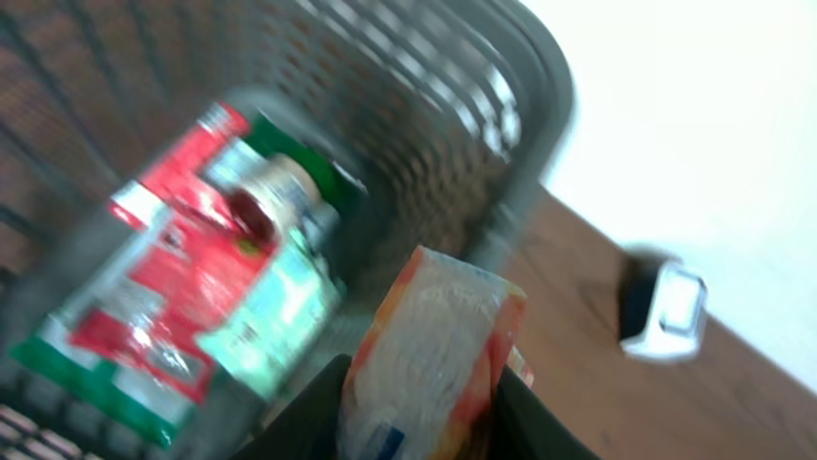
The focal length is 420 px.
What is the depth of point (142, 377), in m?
0.334
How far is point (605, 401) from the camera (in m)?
0.557
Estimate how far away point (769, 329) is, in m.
0.647
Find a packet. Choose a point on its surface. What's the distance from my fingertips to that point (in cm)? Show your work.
Where the fingertips would meet: at (407, 377), depth ≈ 9.5 cm
Packet: at (424, 375), depth ≈ 7.3 cm
Ahead = object depth − fingertip depth = 7.3 − 9.5 = -2.2 cm
Right of the fingertips ≈ 0.3 cm
Down from the fingertips ≈ -0.8 cm
Total distance = √(ahead² + right² + down²) = √((-2.2)² + 0.3² + (-0.8)²) = 2.4 cm
